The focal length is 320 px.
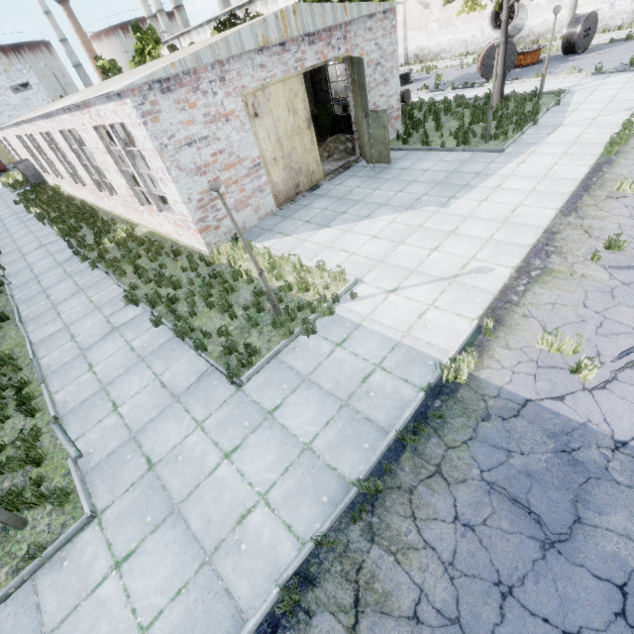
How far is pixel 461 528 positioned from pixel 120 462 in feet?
18.9

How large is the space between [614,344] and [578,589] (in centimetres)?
382

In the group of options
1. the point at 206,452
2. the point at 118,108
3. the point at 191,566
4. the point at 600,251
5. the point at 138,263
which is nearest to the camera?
the point at 191,566

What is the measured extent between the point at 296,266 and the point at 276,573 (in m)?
7.02

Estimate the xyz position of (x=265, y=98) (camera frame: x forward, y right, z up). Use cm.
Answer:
(1101, -177, 759)

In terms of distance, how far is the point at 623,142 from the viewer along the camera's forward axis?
10133mm

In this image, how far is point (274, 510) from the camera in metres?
4.66

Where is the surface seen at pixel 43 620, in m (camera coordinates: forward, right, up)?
(4.30, -3.72, -4.12)

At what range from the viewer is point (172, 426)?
619cm

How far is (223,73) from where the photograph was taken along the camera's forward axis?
9789mm

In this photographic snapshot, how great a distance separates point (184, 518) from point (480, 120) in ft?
62.2

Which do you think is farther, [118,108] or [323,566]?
[118,108]

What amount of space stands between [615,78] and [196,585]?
2506 cm

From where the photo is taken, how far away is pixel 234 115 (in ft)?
34.3

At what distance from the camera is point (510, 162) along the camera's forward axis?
37.3ft

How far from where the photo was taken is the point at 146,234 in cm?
1443

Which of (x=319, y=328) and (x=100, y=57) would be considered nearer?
(x=319, y=328)

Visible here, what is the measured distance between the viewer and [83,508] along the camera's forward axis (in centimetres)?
521

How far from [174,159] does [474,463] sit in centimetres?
1079

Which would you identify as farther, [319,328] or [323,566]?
[319,328]

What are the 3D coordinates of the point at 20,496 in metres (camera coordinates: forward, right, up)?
(5.29, -4.95, -3.00)

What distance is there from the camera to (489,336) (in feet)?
19.7

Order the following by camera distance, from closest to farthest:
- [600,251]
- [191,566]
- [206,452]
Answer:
1. [191,566]
2. [206,452]
3. [600,251]
